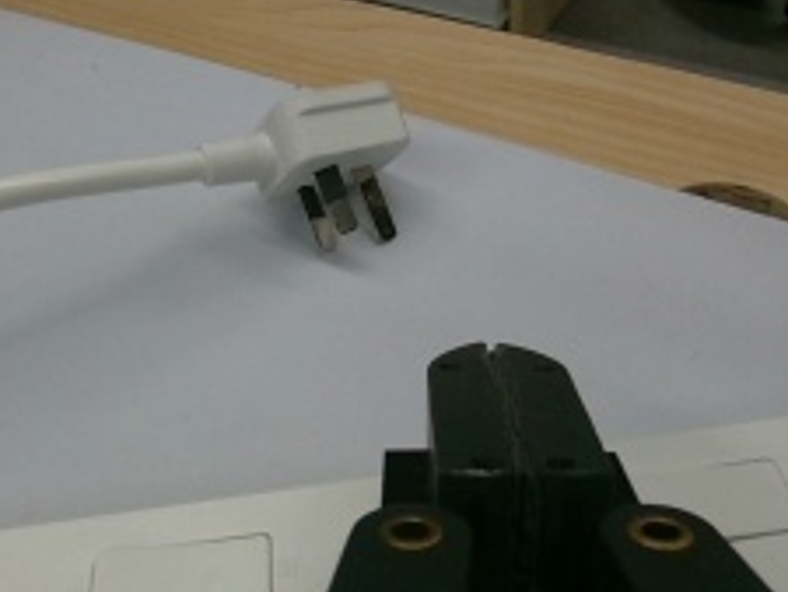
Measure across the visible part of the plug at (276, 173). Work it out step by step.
True span ≈ 4.7 cm
Opposite edges: (207, 180), (385, 163)
Apparent span = √((385 − 207)² + (180 − 163)²) = 179 px
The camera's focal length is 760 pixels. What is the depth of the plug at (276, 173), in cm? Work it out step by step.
Depth = focal length × true span ÷ apparent span = 760 × 4.7 ÷ 179 = 20.0 cm
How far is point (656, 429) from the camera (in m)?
0.167
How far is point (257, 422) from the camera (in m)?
0.172
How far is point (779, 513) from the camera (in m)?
0.125
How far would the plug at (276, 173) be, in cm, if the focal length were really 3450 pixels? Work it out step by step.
Depth = focal length × true span ÷ apparent span = 3450 × 4.7 ÷ 179 = 90.6 cm
